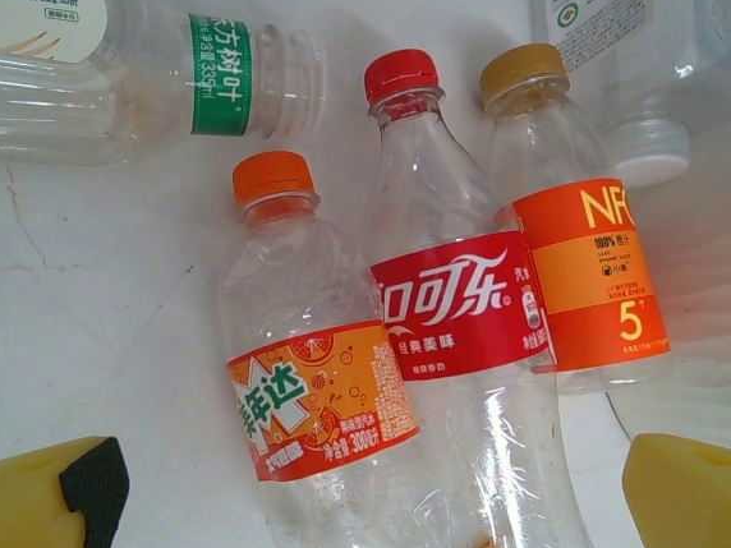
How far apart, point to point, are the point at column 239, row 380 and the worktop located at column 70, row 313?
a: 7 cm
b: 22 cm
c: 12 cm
a
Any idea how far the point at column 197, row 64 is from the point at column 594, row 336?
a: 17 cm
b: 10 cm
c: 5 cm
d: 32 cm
a
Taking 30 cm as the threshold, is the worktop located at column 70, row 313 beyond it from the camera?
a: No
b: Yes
a
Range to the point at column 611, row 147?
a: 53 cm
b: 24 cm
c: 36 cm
b
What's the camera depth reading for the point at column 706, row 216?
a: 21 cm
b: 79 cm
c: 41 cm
a
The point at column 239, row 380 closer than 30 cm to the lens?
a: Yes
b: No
a
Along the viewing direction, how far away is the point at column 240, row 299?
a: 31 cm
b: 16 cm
b
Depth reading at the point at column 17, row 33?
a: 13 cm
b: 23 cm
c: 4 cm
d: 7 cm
a
